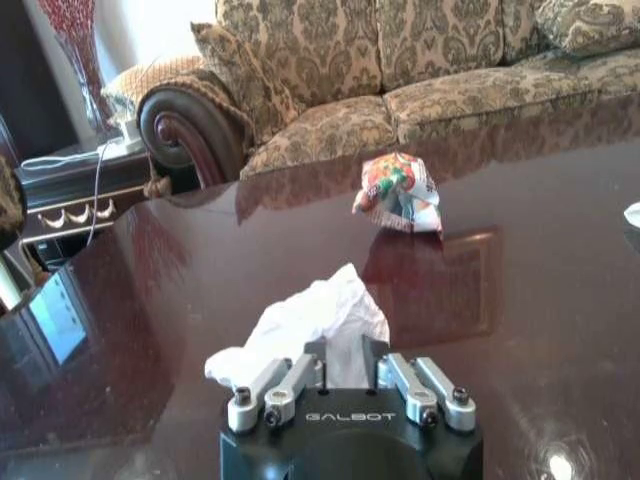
Q1. What's the distance from my viewpoint to pixel (x=608, y=420)? (in cm) Just the number.
A1. 17.5

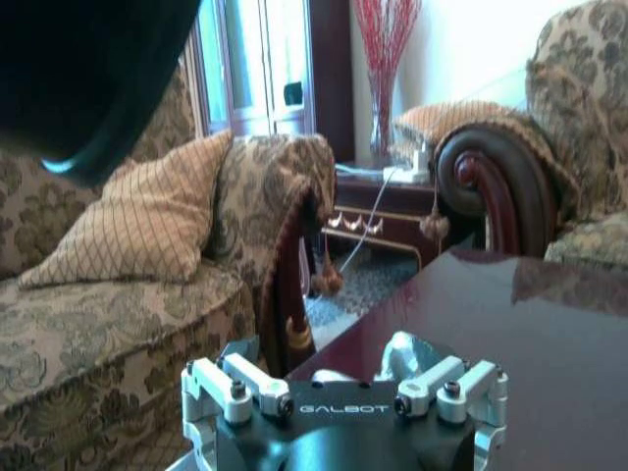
Q2. What's the distance from my viewpoint to pixel (x=508, y=450)? (in cm) Just the number.
A2. 21.0

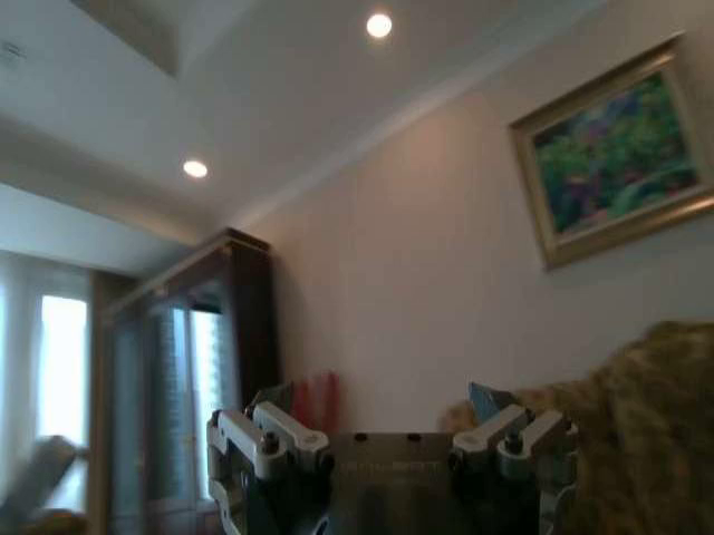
Q3. What's the distance from my viewpoint to pixel (x=616, y=509)? (in cm) Just the number.
A3. 131.4

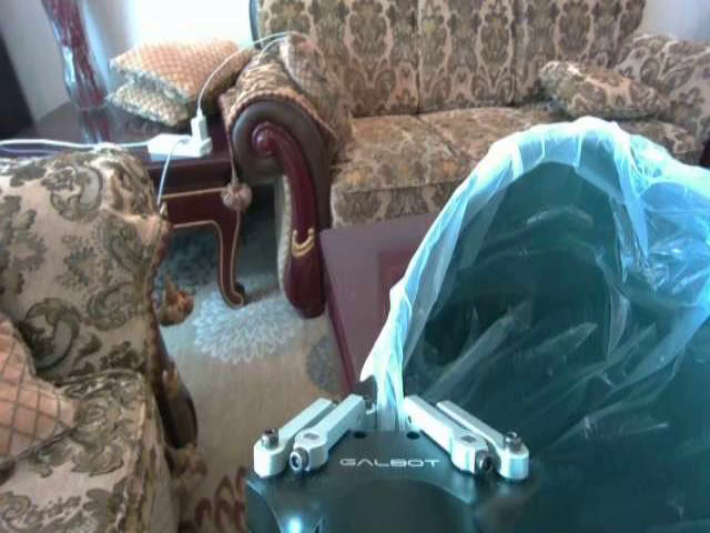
Q4. What's the distance from my viewpoint to pixel (x=114, y=110)? (in cm) Just the number.
A4. 161.2

